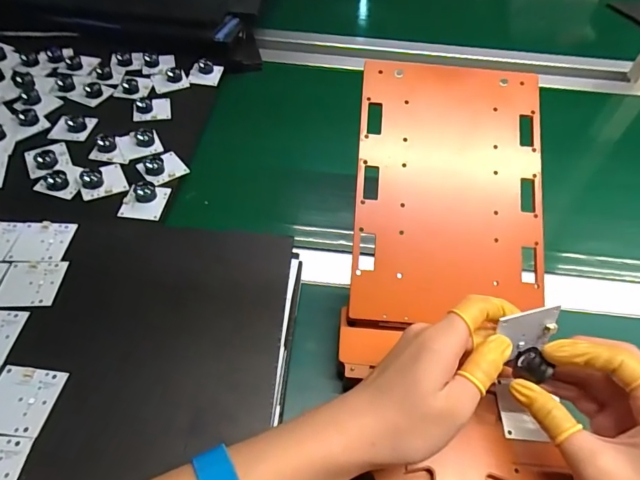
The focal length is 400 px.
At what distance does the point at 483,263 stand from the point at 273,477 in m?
0.23

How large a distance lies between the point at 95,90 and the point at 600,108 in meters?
0.86

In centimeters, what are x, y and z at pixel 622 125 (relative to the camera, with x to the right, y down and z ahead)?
(56.9, -21.6, 75.1)

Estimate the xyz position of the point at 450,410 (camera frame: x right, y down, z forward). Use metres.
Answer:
(0.075, 0.098, 0.229)

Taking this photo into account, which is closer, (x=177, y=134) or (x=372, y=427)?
(x=372, y=427)

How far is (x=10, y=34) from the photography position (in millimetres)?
574

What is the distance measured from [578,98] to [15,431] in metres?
0.93

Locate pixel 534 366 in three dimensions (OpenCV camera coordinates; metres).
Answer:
(0.139, 0.082, 0.258)

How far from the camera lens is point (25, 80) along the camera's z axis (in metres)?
0.53

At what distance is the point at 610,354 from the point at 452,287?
0.382 feet

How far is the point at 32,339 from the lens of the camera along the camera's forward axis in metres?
0.30

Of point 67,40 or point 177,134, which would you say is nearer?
point 177,134

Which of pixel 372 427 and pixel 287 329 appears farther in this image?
pixel 287 329

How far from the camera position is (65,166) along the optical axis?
44.9 centimetres

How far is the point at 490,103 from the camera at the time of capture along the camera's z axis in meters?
0.36

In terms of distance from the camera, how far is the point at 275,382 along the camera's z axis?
29.9cm

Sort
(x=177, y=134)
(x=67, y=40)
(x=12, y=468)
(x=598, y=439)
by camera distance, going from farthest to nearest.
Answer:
(x=67, y=40) > (x=177, y=134) > (x=12, y=468) > (x=598, y=439)

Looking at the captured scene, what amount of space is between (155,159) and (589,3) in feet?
3.81

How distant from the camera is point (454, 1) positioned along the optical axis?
3.357 feet

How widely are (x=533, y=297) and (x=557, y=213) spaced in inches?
25.59

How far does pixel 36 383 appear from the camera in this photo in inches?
11.03

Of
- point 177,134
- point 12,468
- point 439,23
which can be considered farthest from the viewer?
point 439,23

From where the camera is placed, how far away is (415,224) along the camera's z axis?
0.34 metres
